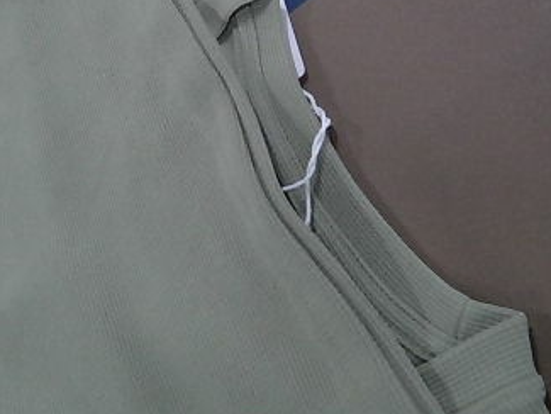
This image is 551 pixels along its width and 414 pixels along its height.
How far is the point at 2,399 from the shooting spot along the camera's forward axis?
36.6 centimetres

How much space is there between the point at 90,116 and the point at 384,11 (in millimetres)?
153

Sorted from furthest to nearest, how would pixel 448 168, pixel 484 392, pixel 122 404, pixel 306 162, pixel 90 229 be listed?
1. pixel 90 229
2. pixel 122 404
3. pixel 306 162
4. pixel 448 168
5. pixel 484 392

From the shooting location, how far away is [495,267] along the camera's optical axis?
10.63 inches

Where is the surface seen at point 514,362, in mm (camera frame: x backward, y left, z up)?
(-255, -75, -49)

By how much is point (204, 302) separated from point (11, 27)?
0.200 m

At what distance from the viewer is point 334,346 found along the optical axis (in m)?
0.286

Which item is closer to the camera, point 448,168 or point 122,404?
point 448,168

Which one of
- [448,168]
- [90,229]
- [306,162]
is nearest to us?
[448,168]

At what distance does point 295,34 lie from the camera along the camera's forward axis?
325mm

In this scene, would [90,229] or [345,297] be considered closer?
[345,297]

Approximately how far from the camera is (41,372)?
14.01 inches

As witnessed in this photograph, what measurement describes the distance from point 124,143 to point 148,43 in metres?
0.049

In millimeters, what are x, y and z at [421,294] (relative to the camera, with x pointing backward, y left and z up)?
(-279, -51, -30)

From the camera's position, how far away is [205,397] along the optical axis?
0.314 m

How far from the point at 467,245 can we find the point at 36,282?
0.202 meters

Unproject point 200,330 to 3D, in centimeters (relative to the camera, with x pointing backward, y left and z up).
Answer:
(-32.1, 3.0, -5.0)

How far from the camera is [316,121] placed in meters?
0.309

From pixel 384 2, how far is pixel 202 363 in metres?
0.161

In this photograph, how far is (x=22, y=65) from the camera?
40.5 cm

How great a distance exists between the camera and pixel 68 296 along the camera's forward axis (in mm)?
358

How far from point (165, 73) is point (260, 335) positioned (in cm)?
12.7

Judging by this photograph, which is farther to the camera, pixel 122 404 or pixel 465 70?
pixel 122 404
